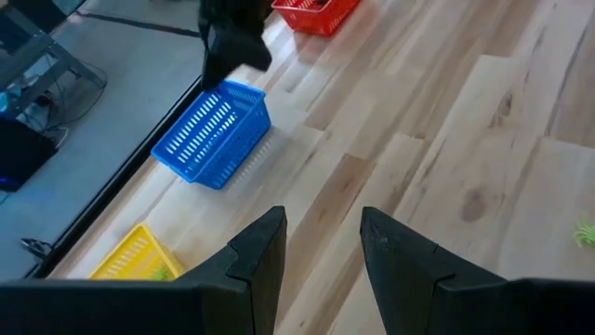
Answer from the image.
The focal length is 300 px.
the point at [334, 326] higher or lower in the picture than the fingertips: Lower
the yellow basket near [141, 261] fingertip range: 354 mm
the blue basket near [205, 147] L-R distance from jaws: Left by 160 mm
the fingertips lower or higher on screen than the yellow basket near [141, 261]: Higher
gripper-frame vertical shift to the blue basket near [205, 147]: Down by 74 mm
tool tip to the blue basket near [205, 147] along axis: 365 mm
